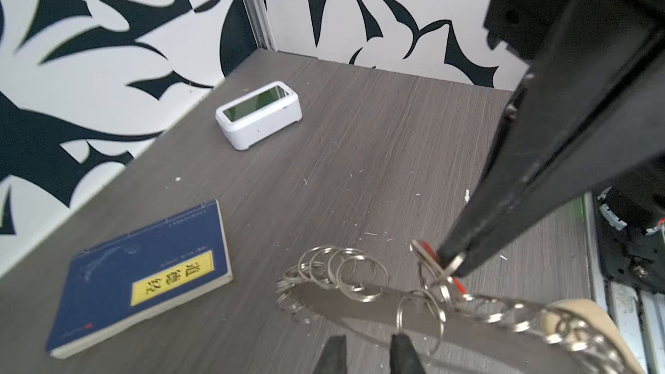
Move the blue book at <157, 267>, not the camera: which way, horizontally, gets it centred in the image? right
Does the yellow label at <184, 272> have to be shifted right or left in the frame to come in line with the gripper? right
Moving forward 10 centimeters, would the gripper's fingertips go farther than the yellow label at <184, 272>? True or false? false
